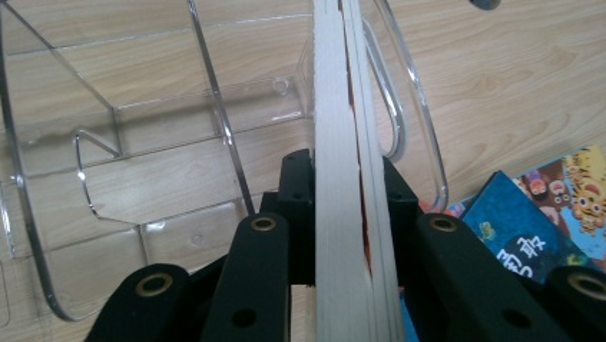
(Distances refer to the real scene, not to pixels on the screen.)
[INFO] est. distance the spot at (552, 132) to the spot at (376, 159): 0.348 m
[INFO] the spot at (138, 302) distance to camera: 0.054 m
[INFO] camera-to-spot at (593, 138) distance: 0.339 m
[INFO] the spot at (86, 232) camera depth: 0.231 m
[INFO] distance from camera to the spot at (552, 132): 0.330 m
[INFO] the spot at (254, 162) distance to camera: 0.265 m
